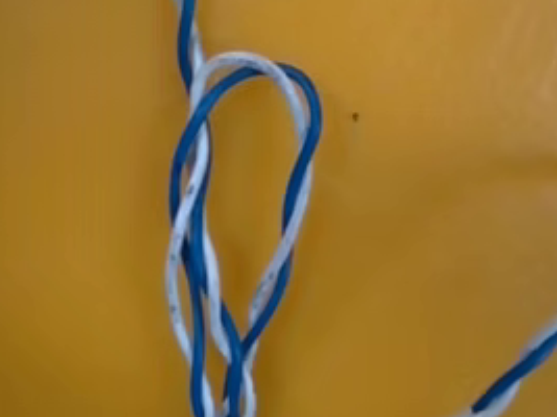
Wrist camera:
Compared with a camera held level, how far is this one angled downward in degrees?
75
